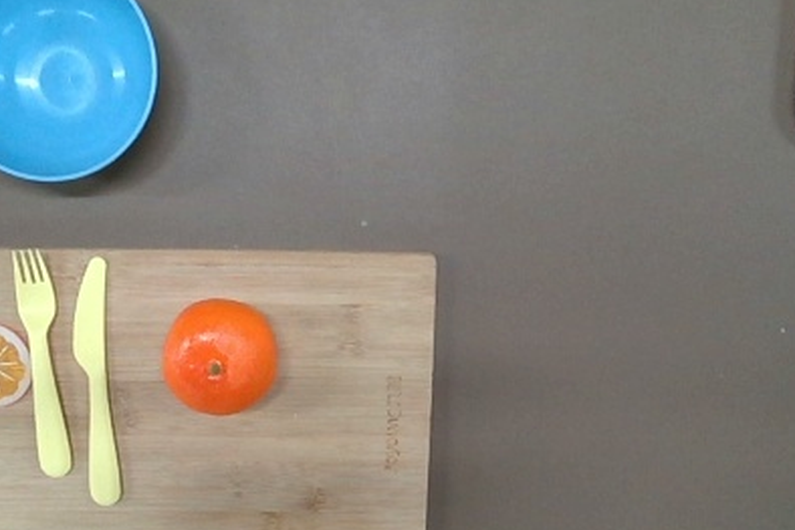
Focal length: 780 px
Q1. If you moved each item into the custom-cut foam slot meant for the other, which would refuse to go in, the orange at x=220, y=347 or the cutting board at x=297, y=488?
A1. the cutting board

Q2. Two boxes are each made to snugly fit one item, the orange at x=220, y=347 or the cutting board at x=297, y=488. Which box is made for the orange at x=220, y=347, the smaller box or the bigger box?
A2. the smaller box

